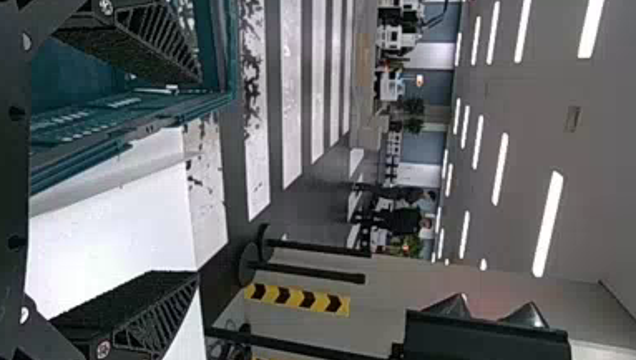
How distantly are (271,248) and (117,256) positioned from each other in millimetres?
2622

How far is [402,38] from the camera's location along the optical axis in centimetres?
879.4

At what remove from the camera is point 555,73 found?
3.994m

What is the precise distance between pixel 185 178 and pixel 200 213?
1.495 meters

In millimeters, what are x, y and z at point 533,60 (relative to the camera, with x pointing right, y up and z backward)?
(2969, 1648, -4800)

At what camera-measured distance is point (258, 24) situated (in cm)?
251.0

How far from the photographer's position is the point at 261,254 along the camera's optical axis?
290.4cm

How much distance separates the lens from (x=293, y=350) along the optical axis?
1747 mm

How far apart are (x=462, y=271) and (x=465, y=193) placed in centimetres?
640.6

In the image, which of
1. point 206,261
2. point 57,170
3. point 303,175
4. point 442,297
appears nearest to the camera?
point 57,170

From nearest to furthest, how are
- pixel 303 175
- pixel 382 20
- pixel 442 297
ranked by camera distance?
pixel 442 297 → pixel 303 175 → pixel 382 20

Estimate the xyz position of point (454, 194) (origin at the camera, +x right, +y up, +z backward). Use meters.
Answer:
(4.048, -0.443, -10.552)

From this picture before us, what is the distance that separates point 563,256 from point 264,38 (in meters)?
3.402

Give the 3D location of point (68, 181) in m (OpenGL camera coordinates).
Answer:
(-0.281, -0.002, -0.414)

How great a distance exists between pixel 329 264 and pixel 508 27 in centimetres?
576.9

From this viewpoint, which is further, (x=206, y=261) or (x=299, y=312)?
(x=299, y=312)

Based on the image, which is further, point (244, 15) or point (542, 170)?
point (542, 170)

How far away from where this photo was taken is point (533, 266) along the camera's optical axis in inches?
162.10

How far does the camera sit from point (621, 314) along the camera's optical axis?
2.377 m

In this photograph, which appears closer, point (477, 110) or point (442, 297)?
point (442, 297)

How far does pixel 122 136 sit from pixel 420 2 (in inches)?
404.47

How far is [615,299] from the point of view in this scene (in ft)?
8.335

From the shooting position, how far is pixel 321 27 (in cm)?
404.1
